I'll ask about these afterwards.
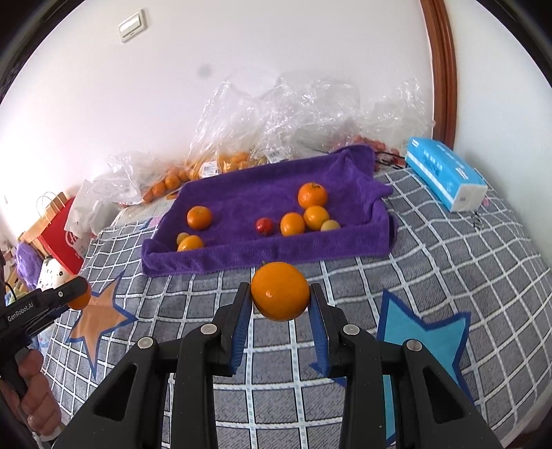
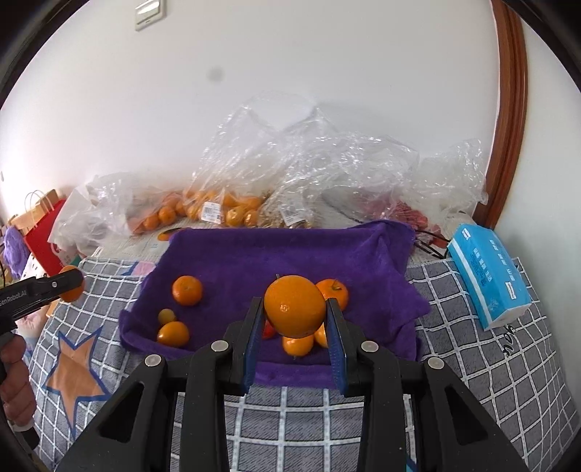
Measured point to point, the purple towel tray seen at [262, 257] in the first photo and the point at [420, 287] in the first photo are 18.4 cm apart.
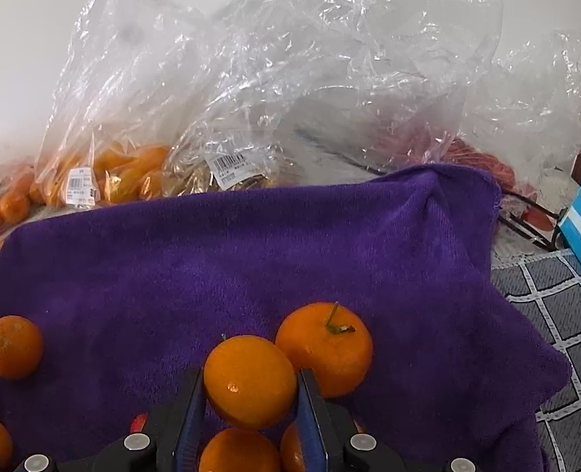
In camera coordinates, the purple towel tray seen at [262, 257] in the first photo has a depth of 24.9 cm.
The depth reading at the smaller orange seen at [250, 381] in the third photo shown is 9.6 cm.
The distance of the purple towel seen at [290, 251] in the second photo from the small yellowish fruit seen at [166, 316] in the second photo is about 19.9 cm.
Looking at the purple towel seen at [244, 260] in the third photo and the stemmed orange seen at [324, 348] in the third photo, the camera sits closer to the stemmed orange.
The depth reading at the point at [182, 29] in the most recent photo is 24.8 cm.
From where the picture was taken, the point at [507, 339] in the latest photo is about 11.9 cm away.
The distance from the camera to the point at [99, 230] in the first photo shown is 50.6 cm.
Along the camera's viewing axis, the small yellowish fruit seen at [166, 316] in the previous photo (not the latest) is 23.5 cm out.
